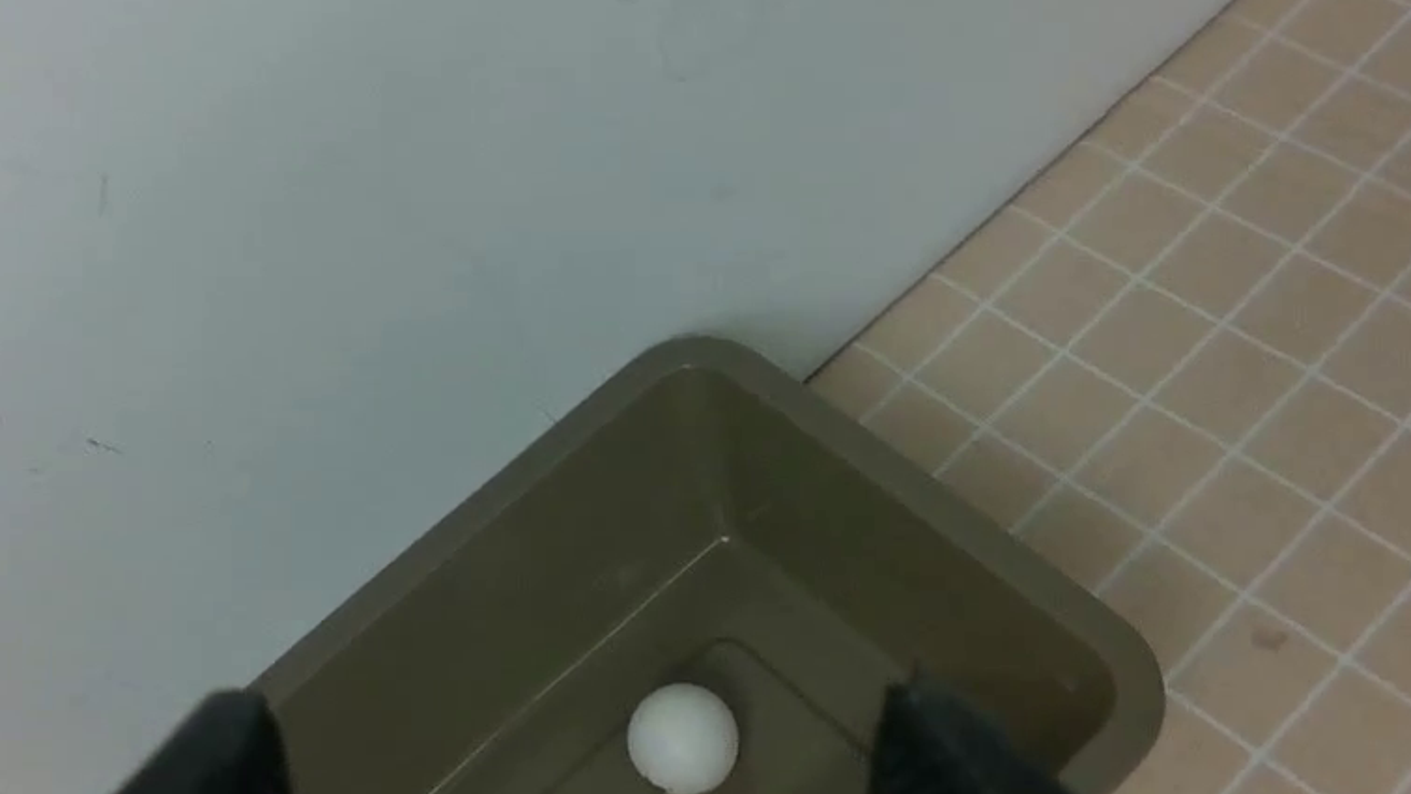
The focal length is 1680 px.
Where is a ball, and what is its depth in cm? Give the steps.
Location: (684, 727)
Edges: (628, 740), (737, 740)
Apparent size = 737 − 628 = 109 px
True size ≈ 3.8 cm
Depth = focal length × true size ÷ apparent size = 1680 × 3.8 ÷ 109 = 58.6 cm
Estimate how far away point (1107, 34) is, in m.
0.744
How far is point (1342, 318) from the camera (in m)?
0.695
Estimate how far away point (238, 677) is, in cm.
58.0
